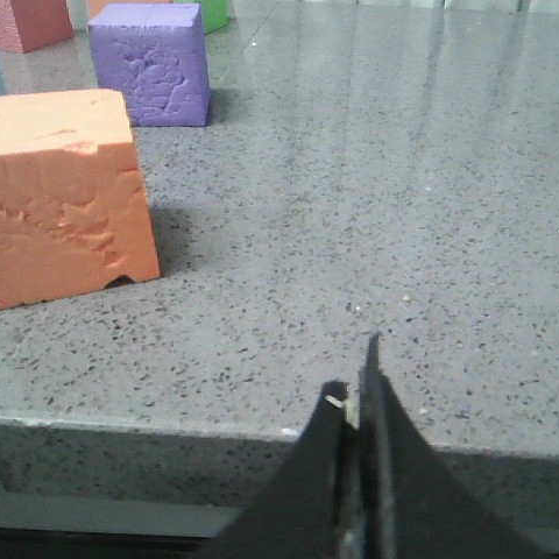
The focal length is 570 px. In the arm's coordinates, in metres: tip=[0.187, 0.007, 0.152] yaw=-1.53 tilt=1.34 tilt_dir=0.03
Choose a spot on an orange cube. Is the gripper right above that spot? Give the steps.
Orange cube: at (64, 221)
Spot straight below the gripper: (361, 555)
Gap right in the picture ≈ -0.102 m
Gap up in the picture ≈ 0.099 m
Picture right, in the arm's axes = (cos(yaw), sin(yaw)) = (cos(-1.53), sin(-1.53)) = (0.041, -0.999)
Picture up, in the arm's axes = (-sin(yaw), cos(yaw)) = (0.999, 0.041)
Move = gap right × picture right + gap up × picture up = -0.102 × (0.041, -0.999) + 0.099 × (0.999, 0.041) = (0.095, 0.106) m
New position = tip + move = (0.187, 0.007) + (0.095, 0.106) = (0.282, 0.113) m
Distance to move = √(0.095² + 0.106²) = 0.142 m
Lined up (within 0.02 m)? 0.142 ≥ 0.02, so no
